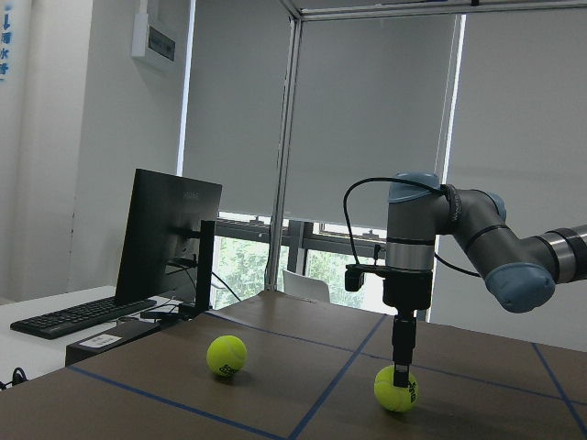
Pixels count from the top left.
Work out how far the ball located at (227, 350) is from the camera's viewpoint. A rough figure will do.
Roughly 0.72 m

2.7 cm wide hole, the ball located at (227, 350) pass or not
No

